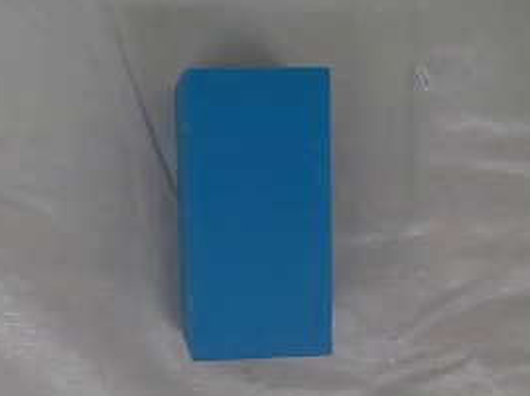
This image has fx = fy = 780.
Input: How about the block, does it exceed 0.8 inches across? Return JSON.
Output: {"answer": true}
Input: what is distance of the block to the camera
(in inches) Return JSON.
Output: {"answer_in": 8.2}
